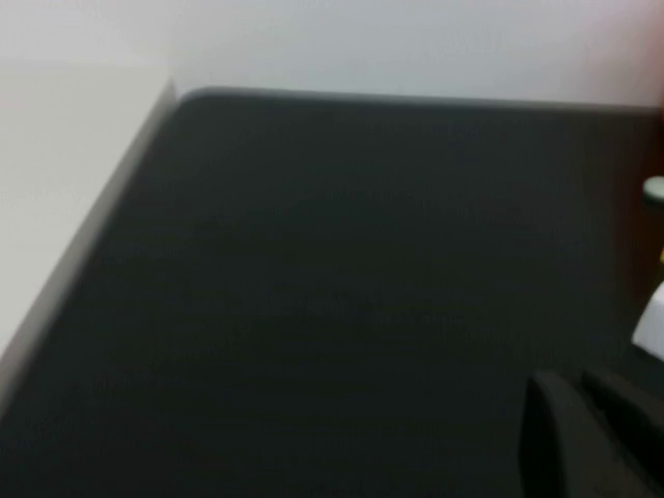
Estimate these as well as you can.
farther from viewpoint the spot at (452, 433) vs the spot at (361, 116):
spot at (361, 116)
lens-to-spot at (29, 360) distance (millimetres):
318
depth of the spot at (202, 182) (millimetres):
441
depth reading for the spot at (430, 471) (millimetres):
274
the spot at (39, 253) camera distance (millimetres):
372
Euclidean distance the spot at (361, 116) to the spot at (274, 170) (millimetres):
107
